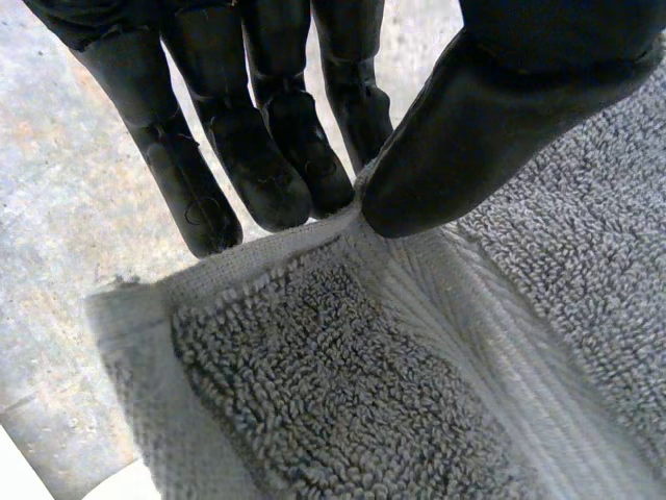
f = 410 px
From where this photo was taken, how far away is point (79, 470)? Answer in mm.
502 millimeters
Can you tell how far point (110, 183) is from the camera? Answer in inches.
19.4 inches
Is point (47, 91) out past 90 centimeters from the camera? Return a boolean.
False
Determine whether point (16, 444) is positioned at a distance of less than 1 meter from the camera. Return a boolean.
True
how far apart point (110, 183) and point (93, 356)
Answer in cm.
21.3 centimeters
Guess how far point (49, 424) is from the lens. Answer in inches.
19.2 inches
